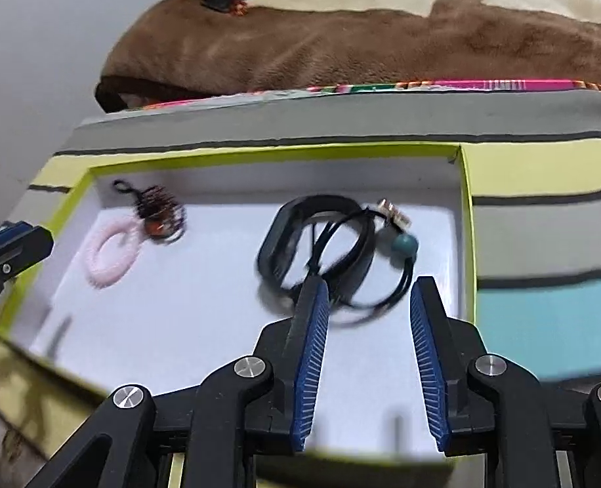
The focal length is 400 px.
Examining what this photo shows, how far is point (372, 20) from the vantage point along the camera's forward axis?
486 millimetres

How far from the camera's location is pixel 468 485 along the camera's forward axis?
12.5 centimetres

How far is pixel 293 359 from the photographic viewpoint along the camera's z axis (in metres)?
0.09

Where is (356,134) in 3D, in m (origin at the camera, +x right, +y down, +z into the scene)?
(0.037, -0.073, 0.260)

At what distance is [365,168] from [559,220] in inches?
4.28

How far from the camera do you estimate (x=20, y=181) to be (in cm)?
125.4

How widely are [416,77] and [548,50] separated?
17.4 cm

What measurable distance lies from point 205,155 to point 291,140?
2.54 inches

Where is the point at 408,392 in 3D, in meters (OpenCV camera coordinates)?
(0.043, 0.063, 0.157)

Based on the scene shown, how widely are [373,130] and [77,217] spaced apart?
234 mm

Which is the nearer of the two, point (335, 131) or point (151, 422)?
point (151, 422)

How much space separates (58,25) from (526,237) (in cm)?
153.3

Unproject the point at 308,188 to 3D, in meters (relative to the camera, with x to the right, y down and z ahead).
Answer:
(0.005, -0.032, 0.234)

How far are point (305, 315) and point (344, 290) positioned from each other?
0.288 feet

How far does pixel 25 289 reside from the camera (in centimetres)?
23.7

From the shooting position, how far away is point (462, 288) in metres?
0.17

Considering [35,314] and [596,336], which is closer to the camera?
[596,336]

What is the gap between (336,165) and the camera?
0.22 metres

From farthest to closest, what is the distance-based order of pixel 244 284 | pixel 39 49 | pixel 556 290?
pixel 39 49, pixel 244 284, pixel 556 290

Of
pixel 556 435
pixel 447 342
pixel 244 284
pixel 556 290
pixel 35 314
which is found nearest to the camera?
pixel 556 435

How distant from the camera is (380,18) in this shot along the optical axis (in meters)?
0.49

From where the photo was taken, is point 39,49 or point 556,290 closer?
point 556,290

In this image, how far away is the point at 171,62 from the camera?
24.76 inches
